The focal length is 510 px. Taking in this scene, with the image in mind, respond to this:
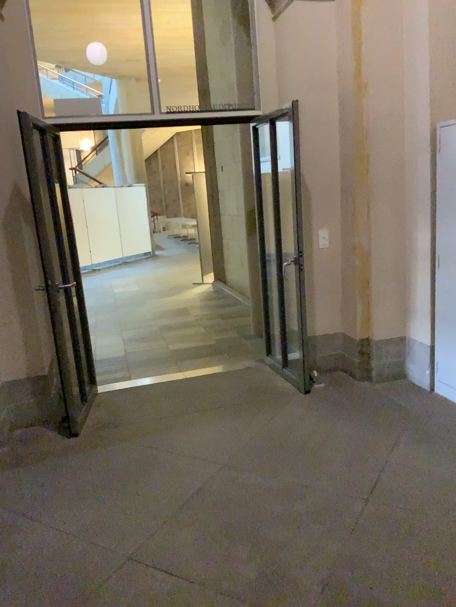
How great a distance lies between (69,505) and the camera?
105 inches

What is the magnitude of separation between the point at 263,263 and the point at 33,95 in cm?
229

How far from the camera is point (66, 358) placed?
340 cm

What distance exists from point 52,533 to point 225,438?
1180 millimetres

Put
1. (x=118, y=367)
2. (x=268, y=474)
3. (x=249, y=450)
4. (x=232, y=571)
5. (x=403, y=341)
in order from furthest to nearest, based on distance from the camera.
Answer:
1. (x=118, y=367)
2. (x=403, y=341)
3. (x=249, y=450)
4. (x=268, y=474)
5. (x=232, y=571)

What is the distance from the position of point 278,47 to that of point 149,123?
120 cm

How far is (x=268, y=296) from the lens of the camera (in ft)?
15.0

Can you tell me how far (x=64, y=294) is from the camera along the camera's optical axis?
3.39m

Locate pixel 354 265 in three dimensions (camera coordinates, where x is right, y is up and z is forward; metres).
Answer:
(1.01, 0.25, 4.04)

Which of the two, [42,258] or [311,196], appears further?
[311,196]

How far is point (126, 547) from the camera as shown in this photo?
231cm

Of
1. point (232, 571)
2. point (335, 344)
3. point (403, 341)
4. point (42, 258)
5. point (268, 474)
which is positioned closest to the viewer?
point (232, 571)

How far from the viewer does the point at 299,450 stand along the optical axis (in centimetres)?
303

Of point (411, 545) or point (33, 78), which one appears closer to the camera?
point (411, 545)

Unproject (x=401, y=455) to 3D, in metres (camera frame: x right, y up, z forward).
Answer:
(0.99, -0.90, 2.87)

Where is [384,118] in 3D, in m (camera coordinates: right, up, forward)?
(1.13, 1.28, 3.63)

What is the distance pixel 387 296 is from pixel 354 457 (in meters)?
1.42

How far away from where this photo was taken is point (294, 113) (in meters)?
3.91

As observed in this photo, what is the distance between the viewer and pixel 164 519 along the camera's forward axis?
2490 millimetres

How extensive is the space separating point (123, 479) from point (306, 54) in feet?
10.7

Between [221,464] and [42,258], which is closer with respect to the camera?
[221,464]

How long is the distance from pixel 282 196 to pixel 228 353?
1641 mm

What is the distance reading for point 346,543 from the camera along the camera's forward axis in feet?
7.29
